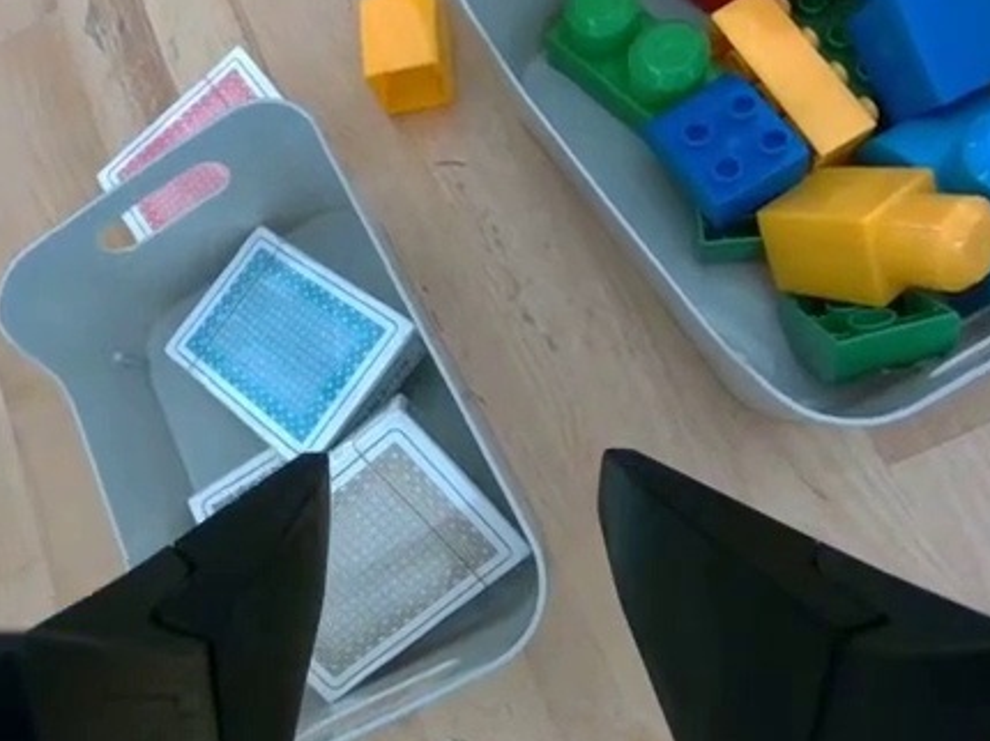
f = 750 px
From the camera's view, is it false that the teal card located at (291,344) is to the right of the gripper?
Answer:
yes
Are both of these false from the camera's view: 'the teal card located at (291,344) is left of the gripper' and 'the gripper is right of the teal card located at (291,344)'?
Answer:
no
